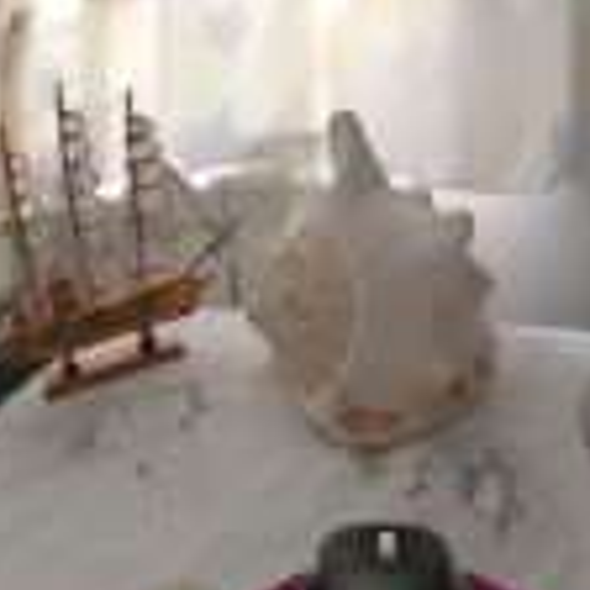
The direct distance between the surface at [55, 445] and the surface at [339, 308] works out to 22.5 centimetres.
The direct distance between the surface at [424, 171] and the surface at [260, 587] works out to 46.8 centimetres.
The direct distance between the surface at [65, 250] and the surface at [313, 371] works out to 20.9 centimetres.
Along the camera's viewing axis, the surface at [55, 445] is 29.0 centimetres out.
